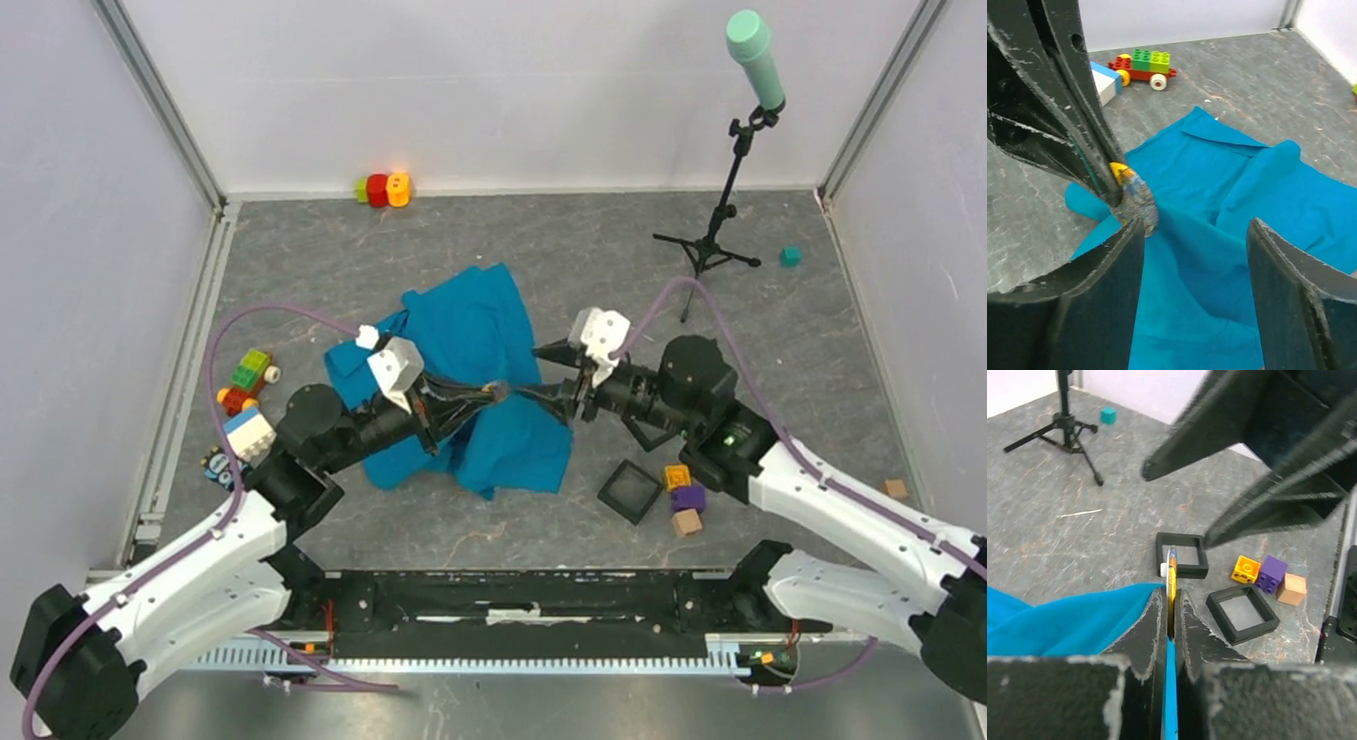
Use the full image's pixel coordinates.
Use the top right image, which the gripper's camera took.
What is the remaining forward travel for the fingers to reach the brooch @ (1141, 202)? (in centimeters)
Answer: 1.7 centimeters.
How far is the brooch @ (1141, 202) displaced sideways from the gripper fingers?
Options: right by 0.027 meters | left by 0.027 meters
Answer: left by 0.027 meters
